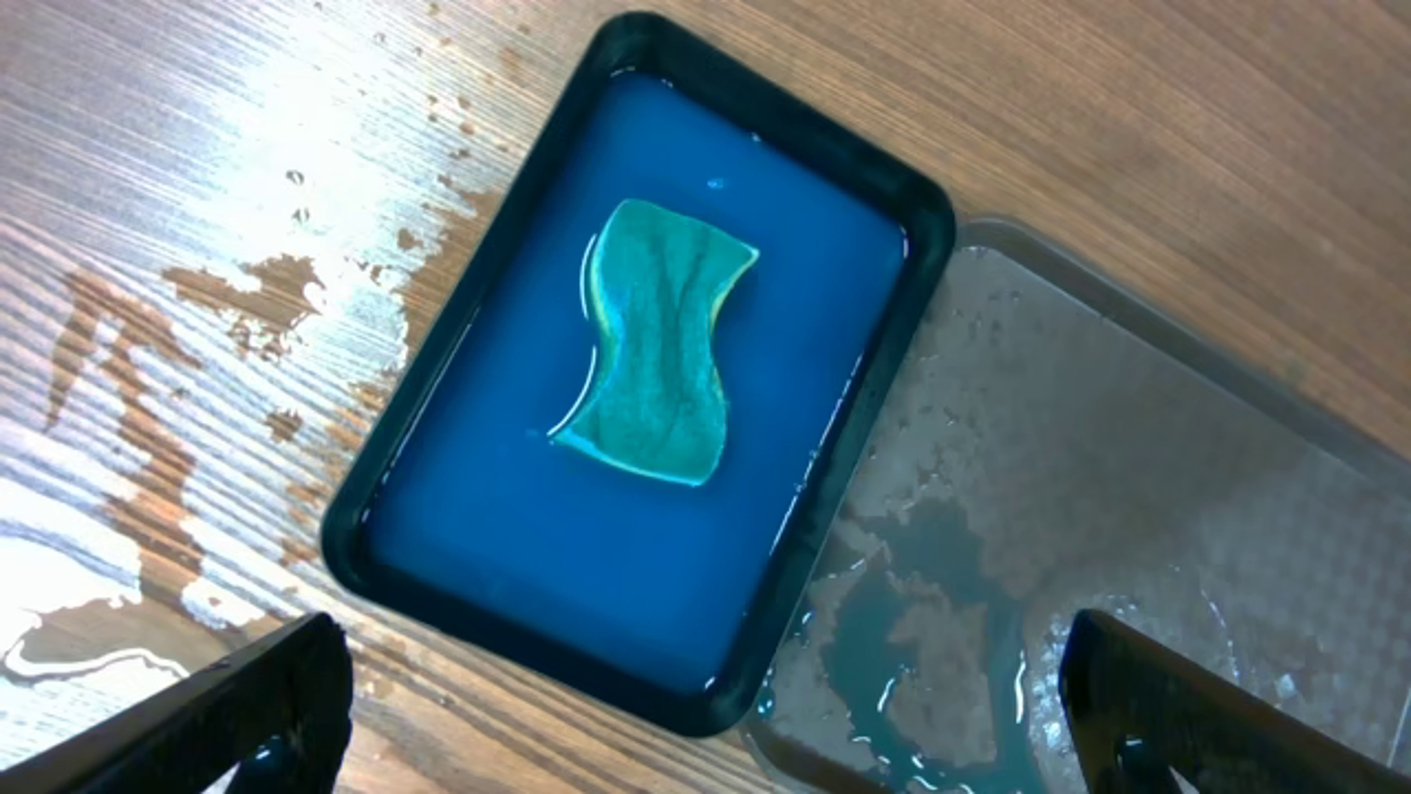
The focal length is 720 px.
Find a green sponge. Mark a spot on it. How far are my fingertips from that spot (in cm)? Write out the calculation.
Where the fingertips would meet: pixel (698, 652), depth ≈ 9.5 cm
Green sponge: pixel (664, 267), depth ≈ 30.9 cm
Ahead = object depth − fingertip depth = 30.9 − 9.5 = 21.4 cm
Right of the fingertips ≈ -1.7 cm
Down from the fingertips ≈ -9.0 cm
Distance = √(ahead² + right² + down²) = √(21.4² + (-1.7)² + (-9.0)²) = 23.3 cm
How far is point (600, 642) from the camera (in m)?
0.319
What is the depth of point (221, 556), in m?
0.293
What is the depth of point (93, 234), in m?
0.291
